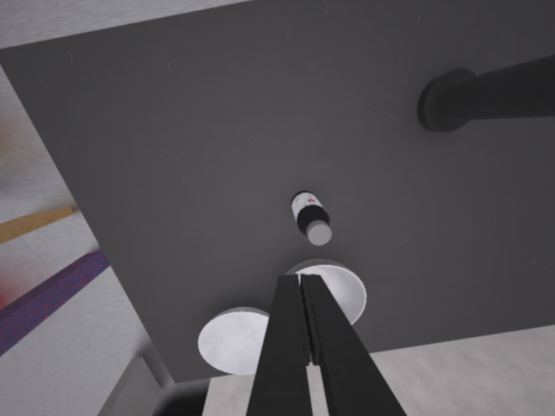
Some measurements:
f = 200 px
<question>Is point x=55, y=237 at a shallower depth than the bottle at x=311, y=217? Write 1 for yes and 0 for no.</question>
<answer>0</answer>
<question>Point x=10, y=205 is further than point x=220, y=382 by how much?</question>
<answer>0.47 m</answer>
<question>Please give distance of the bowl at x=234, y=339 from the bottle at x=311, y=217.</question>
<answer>0.40 m</answer>
